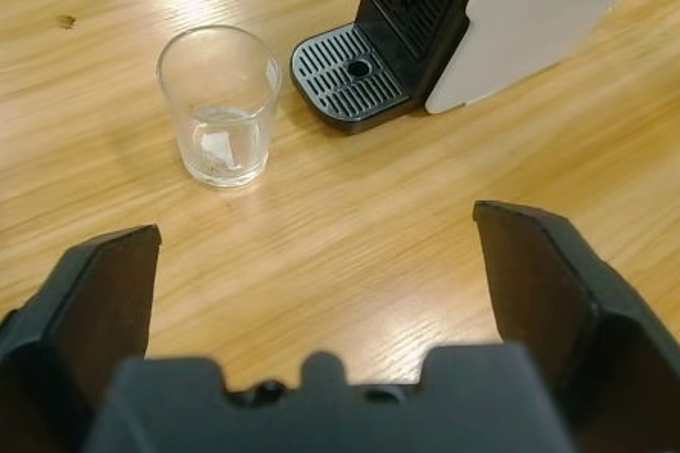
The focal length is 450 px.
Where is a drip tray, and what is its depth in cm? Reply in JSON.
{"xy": [340, 74], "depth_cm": 35.7}
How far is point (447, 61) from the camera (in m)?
0.328
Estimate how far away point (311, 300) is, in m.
0.317
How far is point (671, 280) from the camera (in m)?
0.371
